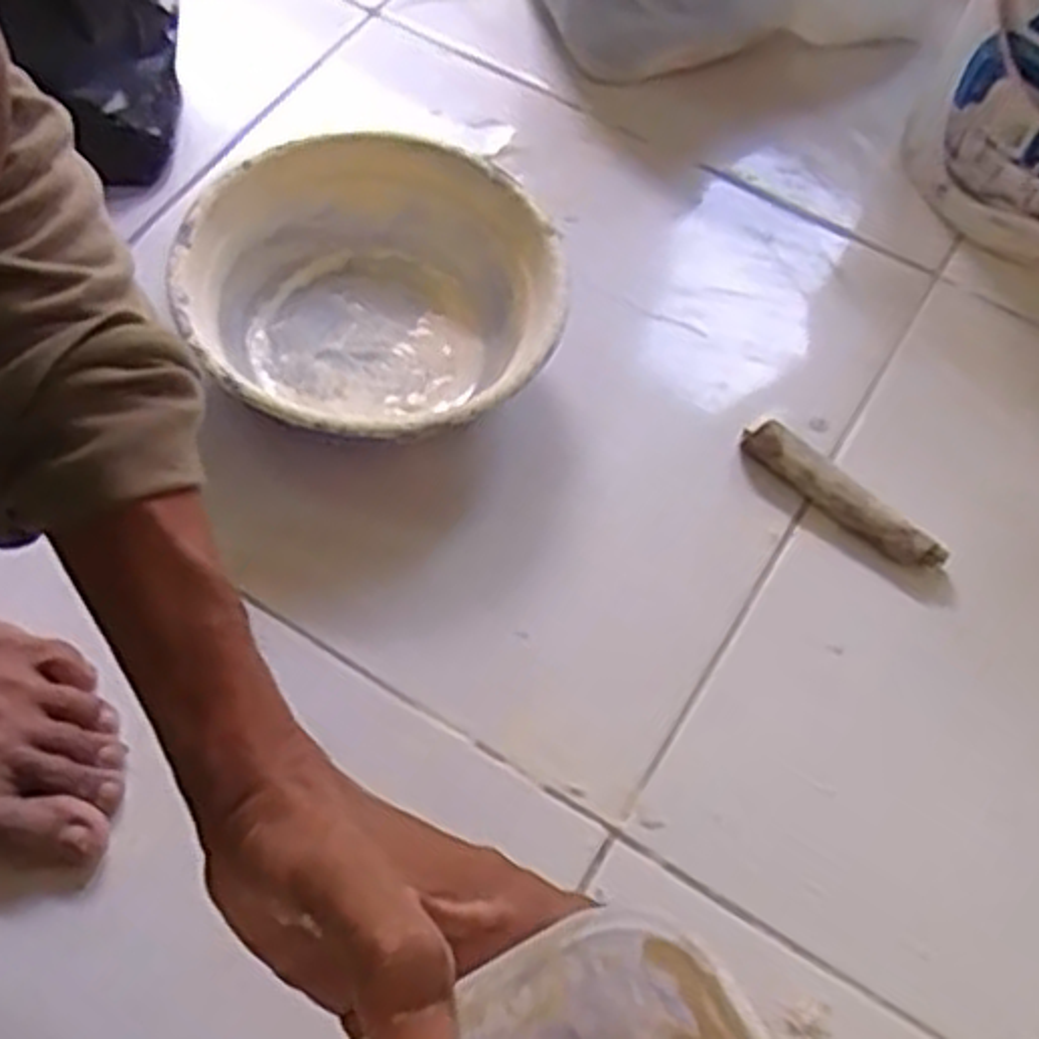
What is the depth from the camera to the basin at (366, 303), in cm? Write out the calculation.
Edges: (166, 283), (566, 283)
Actual size across the line of sight ≈ 21.3 cm
Size in the image = 566 - 166 = 400 px
Focal length ≈ 1230 px
Depth = focal length × actual size / size in the image = 1230 × 21.3 / 400 = 65.5 cm
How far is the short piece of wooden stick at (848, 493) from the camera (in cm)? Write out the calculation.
Edges: (750, 426), (935, 567)
Actual size across the line of sight ≈ 11.9 cm
Size in the image = √((935 - 750)² + (567 - 426)²) = 233 px
Depth = focal length × actual size / size in the image = 1230 × 11.9 / 233 = 62.8 cm
